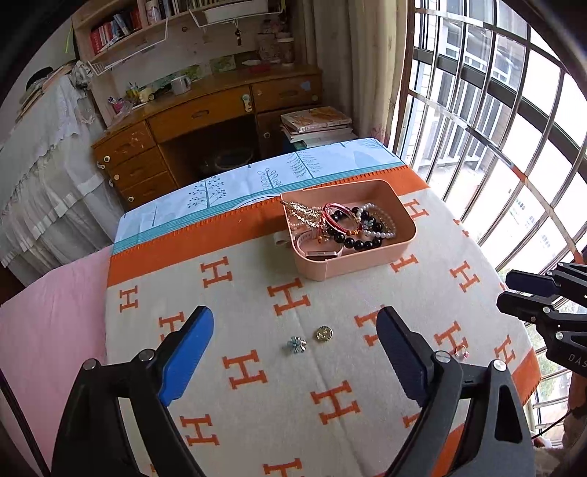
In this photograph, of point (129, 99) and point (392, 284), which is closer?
point (392, 284)

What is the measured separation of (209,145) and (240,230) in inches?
47.83

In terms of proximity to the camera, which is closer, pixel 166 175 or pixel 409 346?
pixel 409 346

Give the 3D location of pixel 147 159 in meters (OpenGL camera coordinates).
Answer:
(-0.725, 0.451, -0.898)

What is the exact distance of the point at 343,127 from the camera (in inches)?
31.68

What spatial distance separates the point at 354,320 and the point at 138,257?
38.3 cm

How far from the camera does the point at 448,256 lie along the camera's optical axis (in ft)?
0.988

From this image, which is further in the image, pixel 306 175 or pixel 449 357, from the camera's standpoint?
pixel 306 175

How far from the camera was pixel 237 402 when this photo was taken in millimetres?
219

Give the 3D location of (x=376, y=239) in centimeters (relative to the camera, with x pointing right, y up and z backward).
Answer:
(12.4, 1.4, -31.4)

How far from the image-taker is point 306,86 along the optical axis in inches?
33.93

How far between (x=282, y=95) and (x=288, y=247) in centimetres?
89.0

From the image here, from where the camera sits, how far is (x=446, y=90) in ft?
2.015

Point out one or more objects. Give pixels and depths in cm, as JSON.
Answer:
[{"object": "flower brooch", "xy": [296, 345], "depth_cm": 25.0}, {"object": "blanket", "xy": [257, 404], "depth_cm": 21.7}, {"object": "pink tray", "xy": [352, 267], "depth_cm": 29.1}, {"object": "gold button", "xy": [323, 334], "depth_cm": 25.7}]

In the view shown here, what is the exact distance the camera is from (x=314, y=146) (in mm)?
812

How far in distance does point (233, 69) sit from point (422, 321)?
5.025ft

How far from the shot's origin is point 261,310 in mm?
285

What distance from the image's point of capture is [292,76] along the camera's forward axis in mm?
803
